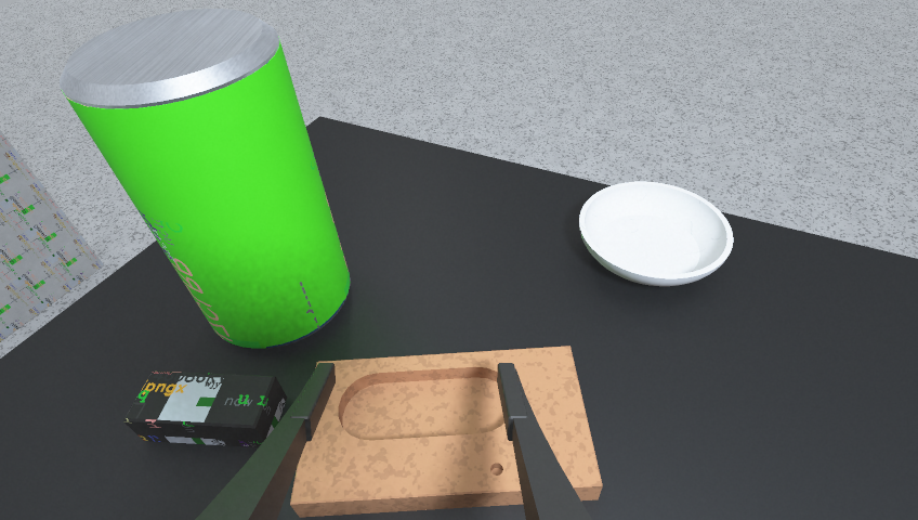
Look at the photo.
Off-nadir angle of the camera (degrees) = 45
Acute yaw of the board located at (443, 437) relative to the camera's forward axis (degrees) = 89
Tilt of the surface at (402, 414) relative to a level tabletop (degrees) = 0
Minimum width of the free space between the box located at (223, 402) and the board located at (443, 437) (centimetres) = 1.3
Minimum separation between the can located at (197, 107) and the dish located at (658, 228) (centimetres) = 11.2
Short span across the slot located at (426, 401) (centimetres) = 2.7
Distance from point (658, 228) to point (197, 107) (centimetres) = 21.4
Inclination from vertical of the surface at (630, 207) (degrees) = 44
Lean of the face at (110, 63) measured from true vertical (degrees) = 90
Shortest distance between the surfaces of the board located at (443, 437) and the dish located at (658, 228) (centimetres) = 4.6
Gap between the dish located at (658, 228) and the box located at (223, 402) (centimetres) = 14.6
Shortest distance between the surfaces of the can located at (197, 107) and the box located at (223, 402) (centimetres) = 2.0
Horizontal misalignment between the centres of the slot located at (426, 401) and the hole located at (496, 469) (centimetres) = 3.6
